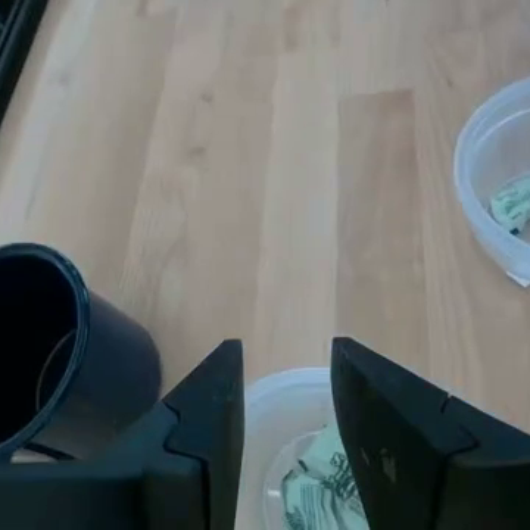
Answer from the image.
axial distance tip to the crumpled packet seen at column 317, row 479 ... 8 centimeters
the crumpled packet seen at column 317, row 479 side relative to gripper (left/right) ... Right
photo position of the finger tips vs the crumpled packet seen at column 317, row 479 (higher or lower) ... Higher
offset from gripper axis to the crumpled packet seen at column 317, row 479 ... Right: 3 centimeters, down: 11 centimeters
